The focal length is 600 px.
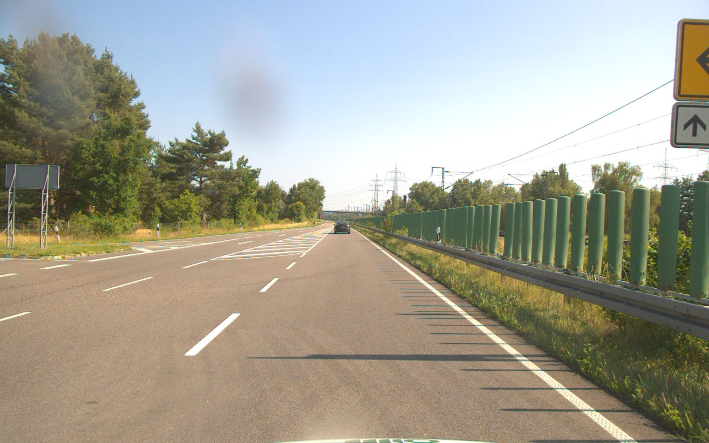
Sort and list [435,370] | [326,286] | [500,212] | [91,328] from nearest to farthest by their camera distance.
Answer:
[435,370] → [91,328] → [326,286] → [500,212]

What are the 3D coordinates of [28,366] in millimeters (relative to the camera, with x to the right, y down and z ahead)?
(-3448, 1469, 6192)

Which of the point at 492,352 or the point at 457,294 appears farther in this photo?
the point at 457,294

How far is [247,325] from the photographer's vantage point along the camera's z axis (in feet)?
28.7

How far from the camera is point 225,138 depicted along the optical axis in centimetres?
6853

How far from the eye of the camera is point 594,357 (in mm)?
6322

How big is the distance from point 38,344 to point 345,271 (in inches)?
438

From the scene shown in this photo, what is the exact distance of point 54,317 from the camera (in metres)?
9.27

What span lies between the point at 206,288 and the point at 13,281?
17.3ft

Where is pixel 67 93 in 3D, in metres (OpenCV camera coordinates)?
(-20.79, -8.41, 42.29)

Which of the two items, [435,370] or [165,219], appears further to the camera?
[165,219]

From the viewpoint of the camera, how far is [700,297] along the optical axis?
21.0ft

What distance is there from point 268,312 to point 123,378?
434 cm

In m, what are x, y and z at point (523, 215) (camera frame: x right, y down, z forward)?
(3.43, -0.06, 12.48)

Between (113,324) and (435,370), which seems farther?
(113,324)

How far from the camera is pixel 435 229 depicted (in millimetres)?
24389

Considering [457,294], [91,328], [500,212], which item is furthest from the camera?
[500,212]

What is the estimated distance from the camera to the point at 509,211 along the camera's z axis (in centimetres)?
1379

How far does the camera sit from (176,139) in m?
67.5

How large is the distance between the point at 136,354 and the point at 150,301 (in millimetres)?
4510

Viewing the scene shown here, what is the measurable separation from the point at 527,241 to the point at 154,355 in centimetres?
811

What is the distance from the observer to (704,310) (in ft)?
18.7

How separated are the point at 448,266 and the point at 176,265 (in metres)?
8.94
